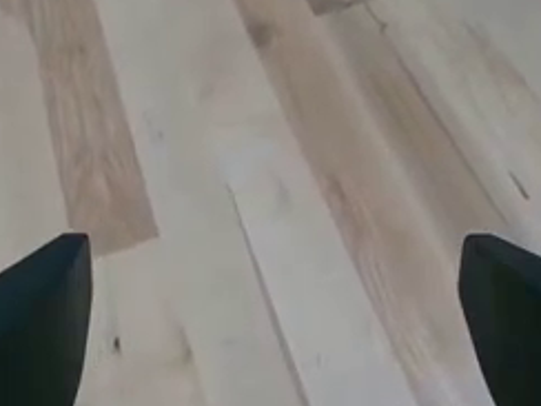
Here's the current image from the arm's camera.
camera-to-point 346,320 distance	348 mm.
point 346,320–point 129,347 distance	104 mm.
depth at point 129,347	350 mm.
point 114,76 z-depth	440 mm.
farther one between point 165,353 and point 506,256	Point 165,353.
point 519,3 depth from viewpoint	440 mm.
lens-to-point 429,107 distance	406 mm.
